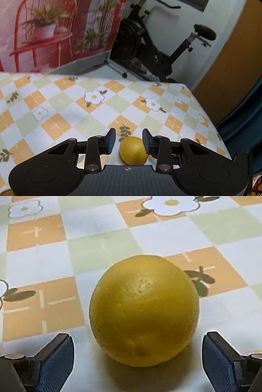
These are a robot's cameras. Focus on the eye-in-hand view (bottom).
1. Does a 0.9 inches opening suffice to grasp the yellow lemon seen at (143, 310) across its width? Answer in JSON.
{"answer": false}
2. How far off is the yellow lemon seen at (143, 310) from whoever took this picture, in inches? Answer in JSON.
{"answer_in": 6.3}
